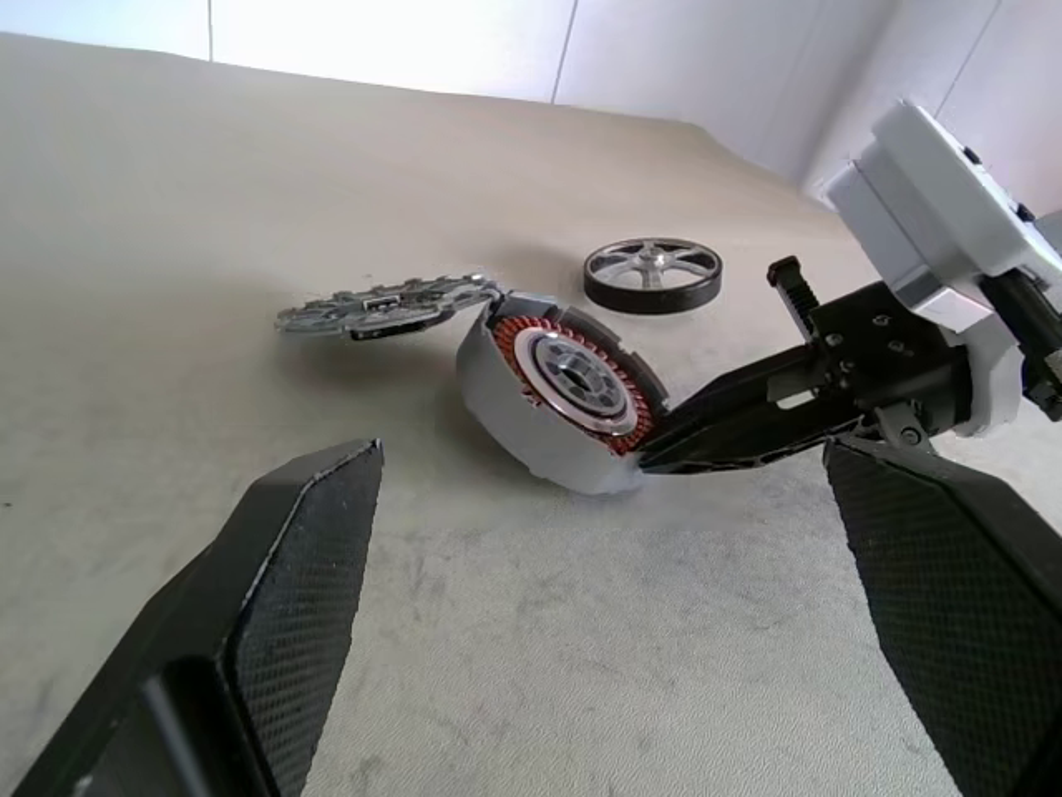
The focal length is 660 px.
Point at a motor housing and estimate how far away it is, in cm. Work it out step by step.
Location: (556, 391)
Opposite edges: (477, 317), (636, 460)
Size in pixels = sqrt((636 - 477)**2 + (460 - 317)**2) = 214 px
Actual size ~ 8.3 cm
Depth = focal length * actual size / size in pixels = 660 * 8.3 / 214 = 25.6 cm
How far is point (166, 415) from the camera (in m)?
0.234
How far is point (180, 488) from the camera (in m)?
0.209
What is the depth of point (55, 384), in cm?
23.6
